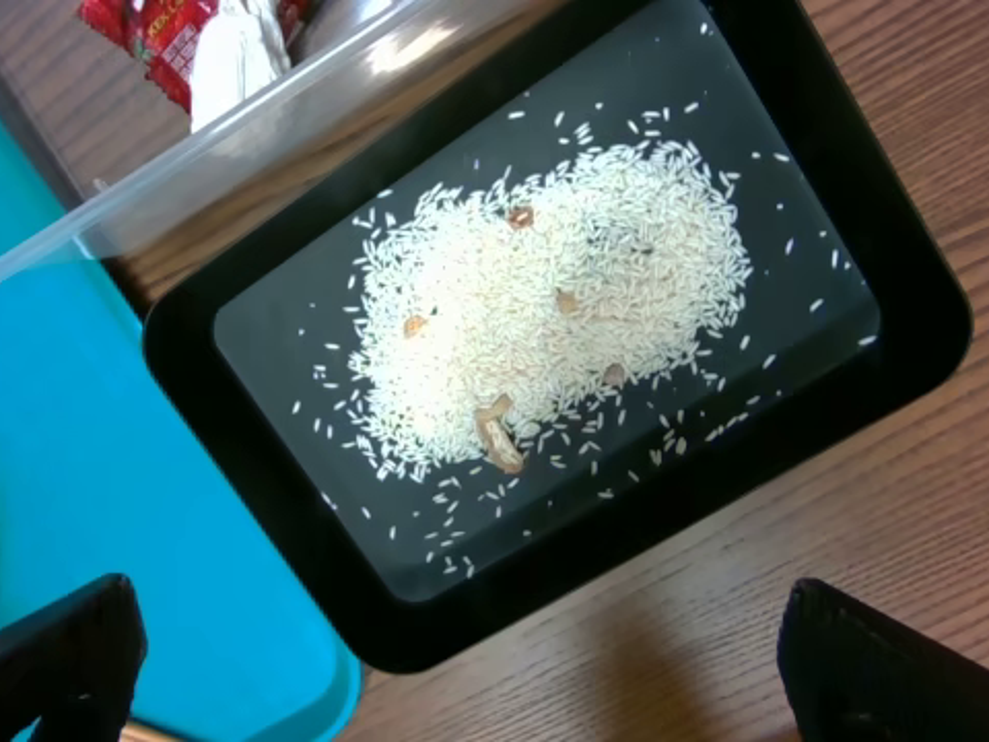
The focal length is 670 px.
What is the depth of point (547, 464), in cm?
30.1
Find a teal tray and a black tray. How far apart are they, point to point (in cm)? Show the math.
Teal tray: at (48, 485), depth ≈ 32.4 cm
Black tray: at (617, 60), depth ≈ 26.8 cm
Gap in the image plane ≈ 32.0 cm
Depth gap = 32.4 - 26.8 = 5.6 cm
Distance = √(gap in the image plane² + depth gap²) = √(32.0² + 5.6²) = 32.5 cm
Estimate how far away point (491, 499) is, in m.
0.306
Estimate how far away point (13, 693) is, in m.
0.069
